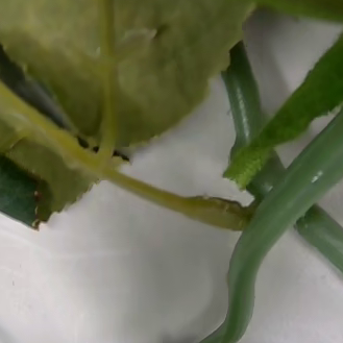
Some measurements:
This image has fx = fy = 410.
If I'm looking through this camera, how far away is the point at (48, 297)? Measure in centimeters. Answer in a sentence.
The point at (48, 297) sits 8.9 centimeters from the camera.

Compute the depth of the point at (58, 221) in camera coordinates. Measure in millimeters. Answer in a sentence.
Along the camera's viewing axis, the point at (58, 221) is 78 millimeters out.

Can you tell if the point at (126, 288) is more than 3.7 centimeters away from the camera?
Yep

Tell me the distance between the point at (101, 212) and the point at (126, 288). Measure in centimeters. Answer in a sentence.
Measured in 3D, the distance from the point at (101, 212) to the point at (126, 288) is 1.9 centimeters.

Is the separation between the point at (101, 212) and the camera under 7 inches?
Yep

